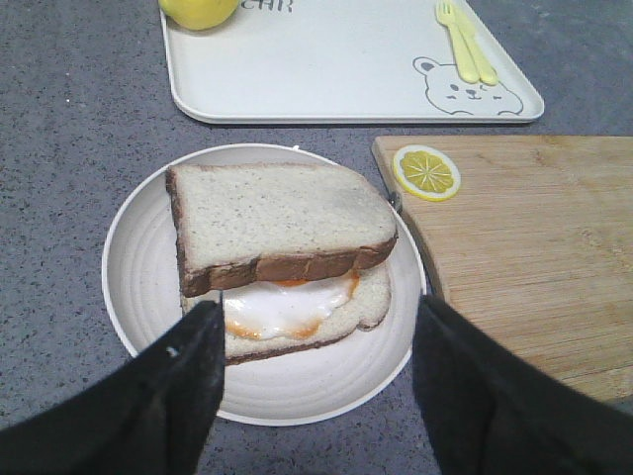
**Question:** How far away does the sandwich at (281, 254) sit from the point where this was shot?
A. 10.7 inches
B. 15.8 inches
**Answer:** A

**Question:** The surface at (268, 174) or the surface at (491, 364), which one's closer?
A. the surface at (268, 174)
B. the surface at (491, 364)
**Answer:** B

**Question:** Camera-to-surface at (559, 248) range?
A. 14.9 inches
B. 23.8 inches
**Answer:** A

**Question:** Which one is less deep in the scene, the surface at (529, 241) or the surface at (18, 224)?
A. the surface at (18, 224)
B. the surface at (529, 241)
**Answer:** A

